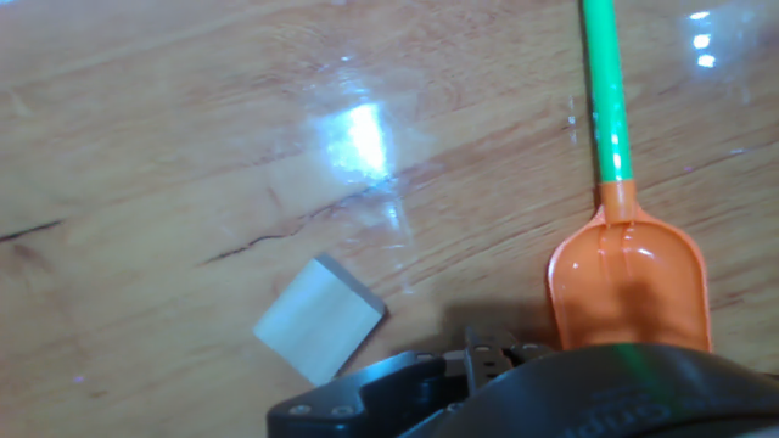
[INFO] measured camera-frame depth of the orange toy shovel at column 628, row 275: 16 in
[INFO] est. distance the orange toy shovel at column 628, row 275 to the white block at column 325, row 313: 9 in
